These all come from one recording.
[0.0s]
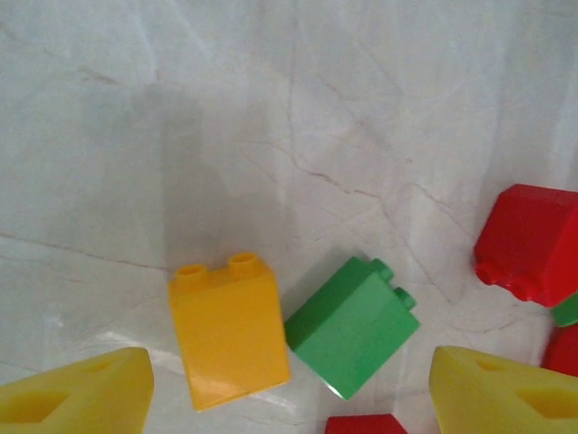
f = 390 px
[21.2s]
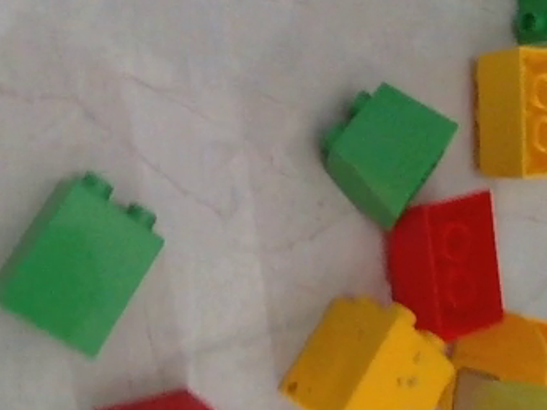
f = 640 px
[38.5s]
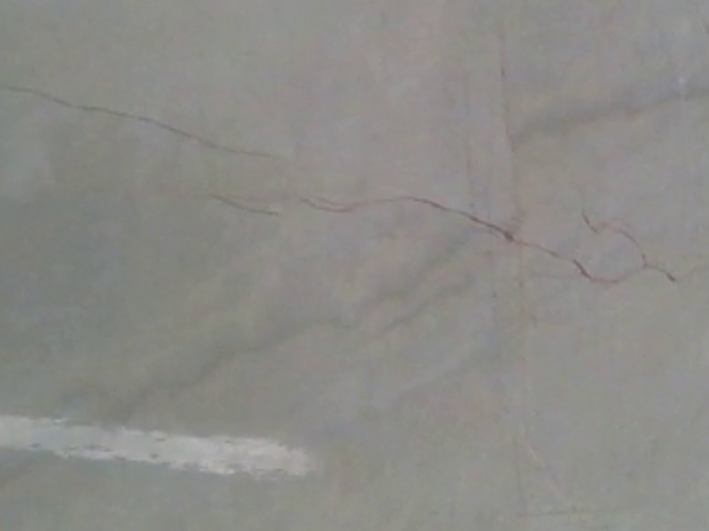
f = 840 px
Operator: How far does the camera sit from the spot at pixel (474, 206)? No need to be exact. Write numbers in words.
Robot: fifteen centimetres
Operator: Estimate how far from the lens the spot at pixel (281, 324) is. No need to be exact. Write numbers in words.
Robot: thirteen centimetres
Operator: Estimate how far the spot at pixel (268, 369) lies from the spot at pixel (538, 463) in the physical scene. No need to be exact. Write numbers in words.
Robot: seven centimetres
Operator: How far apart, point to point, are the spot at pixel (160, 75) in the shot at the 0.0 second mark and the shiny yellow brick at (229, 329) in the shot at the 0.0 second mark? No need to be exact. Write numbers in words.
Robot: eight centimetres
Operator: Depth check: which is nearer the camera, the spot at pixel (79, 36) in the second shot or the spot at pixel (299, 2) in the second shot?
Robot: the spot at pixel (79, 36) in the second shot
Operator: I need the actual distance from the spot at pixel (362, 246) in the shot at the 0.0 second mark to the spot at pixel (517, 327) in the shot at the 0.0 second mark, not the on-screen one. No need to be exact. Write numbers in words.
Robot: ten centimetres
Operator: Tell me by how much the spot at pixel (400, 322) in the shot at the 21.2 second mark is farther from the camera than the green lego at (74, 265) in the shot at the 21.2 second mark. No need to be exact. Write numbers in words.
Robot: four centimetres
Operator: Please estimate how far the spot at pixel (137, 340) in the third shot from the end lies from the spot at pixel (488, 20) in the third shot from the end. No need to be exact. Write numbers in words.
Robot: sixteen centimetres
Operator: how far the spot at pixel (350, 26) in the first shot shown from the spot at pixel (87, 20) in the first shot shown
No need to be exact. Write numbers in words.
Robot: eight centimetres
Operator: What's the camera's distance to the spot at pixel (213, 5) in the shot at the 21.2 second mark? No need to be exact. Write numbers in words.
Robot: twenty centimetres
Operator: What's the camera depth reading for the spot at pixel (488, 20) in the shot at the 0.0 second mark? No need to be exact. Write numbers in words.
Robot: fourteen centimetres
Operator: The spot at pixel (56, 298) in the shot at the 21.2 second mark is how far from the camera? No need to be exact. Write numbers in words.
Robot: sixteen centimetres
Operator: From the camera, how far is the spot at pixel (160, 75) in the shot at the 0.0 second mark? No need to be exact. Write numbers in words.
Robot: eleven centimetres
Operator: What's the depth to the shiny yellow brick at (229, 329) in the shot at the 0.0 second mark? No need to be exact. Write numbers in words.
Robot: eleven centimetres
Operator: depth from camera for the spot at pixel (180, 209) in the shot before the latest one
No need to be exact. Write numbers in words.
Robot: twenty centimetres
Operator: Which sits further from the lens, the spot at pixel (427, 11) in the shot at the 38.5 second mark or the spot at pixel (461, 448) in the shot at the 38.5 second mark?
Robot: the spot at pixel (461, 448) in the shot at the 38.5 second mark
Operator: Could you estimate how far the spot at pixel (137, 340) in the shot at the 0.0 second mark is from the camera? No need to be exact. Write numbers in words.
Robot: twelve centimetres
